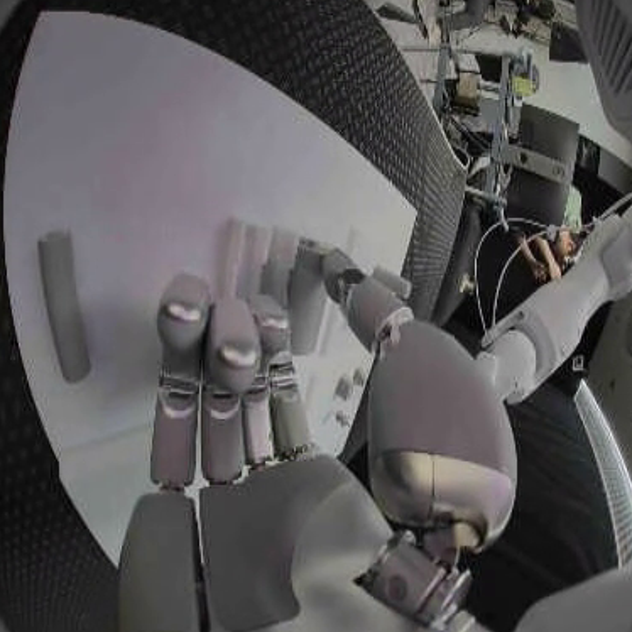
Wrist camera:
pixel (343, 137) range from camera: 15.8 centimetres
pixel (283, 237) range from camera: 14.8 centimetres
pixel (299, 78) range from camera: 11.4 centimetres
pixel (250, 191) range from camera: 12.0 centimetres
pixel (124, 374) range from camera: 9.4 centimetres
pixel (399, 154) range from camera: 22.8 centimetres
